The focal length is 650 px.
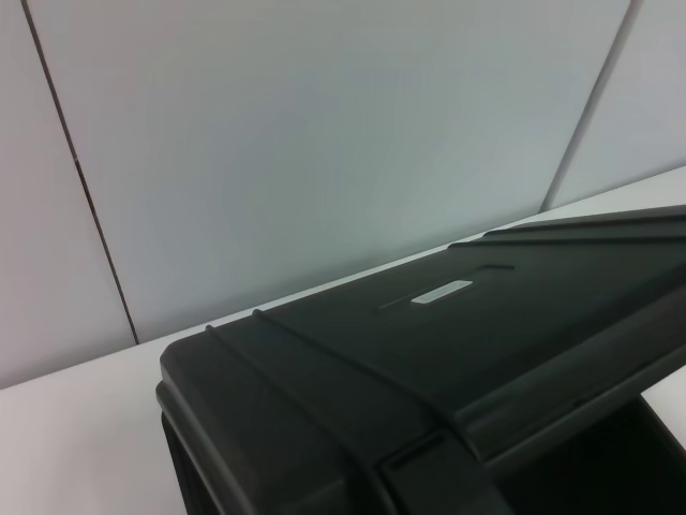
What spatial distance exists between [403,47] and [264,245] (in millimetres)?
161

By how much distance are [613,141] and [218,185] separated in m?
0.353

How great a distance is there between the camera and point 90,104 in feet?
1.061

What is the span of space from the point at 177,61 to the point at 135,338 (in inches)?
8.69

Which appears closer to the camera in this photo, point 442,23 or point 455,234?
point 442,23

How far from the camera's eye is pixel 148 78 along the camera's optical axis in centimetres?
32.8

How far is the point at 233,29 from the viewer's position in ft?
1.081

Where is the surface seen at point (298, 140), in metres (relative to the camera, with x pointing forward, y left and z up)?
(0.401, 0.027, 0.077)

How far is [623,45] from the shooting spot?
0.477 metres

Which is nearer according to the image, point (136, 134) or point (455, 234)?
point (136, 134)

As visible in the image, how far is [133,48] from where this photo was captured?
313mm

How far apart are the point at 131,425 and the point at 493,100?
0.325 meters

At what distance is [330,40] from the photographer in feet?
1.187

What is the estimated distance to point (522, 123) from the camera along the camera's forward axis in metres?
0.492

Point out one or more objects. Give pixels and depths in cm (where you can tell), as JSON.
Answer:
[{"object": "lid", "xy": [354, 355]}, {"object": "panelled wall", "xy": [323, 141], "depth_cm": 41.1}]

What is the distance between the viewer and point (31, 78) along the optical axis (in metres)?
0.302

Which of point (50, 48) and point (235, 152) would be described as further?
point (235, 152)

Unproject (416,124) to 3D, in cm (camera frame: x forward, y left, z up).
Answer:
(44.1, -5.0, 9.4)
